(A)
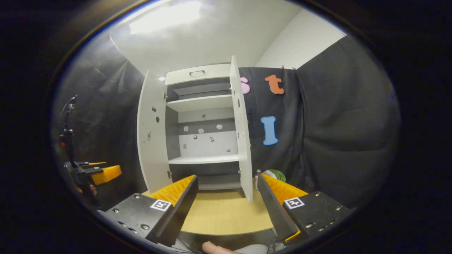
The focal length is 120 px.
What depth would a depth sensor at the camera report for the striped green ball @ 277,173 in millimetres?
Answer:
Depth: 759 millimeters.
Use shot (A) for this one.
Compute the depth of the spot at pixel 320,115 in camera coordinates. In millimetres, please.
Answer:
Depth: 751 millimeters.
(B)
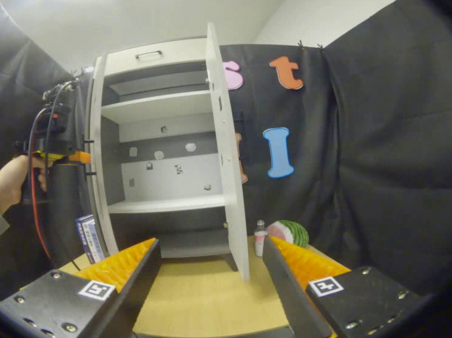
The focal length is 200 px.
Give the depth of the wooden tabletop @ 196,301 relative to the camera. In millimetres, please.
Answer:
Depth: 463 millimeters.
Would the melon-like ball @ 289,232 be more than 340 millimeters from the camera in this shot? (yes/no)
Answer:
yes
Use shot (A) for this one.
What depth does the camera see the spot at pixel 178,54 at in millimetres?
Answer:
I'd say 1563 millimeters.
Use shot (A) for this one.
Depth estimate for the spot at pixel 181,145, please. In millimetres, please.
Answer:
Maybe 917 millimeters.
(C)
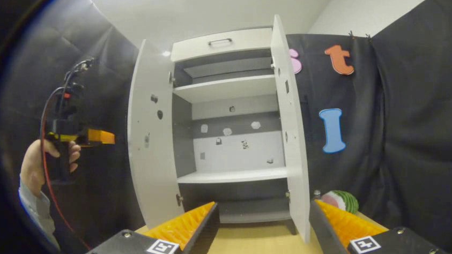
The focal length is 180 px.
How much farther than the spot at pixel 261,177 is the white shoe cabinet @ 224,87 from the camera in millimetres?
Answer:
The white shoe cabinet @ 224,87 is 156 millimeters farther back.
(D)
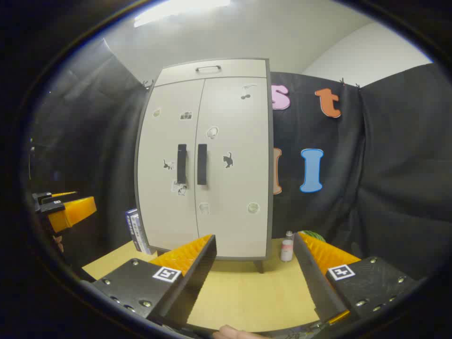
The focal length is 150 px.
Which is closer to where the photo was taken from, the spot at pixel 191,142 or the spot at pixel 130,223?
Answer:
It looks like the spot at pixel 191,142 is nearer.
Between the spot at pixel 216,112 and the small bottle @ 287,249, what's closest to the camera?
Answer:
The closer one is the spot at pixel 216,112.
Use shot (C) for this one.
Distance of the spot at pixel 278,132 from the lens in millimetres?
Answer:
The spot at pixel 278,132 sits about 888 millimeters away.
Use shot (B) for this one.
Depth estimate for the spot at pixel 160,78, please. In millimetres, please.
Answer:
Close to 759 millimeters.
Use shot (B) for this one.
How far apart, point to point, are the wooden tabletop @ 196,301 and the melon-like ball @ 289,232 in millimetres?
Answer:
489 millimeters or so.
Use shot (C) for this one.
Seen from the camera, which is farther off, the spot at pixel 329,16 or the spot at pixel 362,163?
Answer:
My answer is the spot at pixel 329,16.
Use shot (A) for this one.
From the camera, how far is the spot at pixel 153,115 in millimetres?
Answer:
About 523 millimeters from the camera.
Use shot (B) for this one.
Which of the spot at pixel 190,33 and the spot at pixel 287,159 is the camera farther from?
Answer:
The spot at pixel 190,33 is the farther one.
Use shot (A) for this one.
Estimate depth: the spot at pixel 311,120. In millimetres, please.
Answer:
Around 865 millimeters.
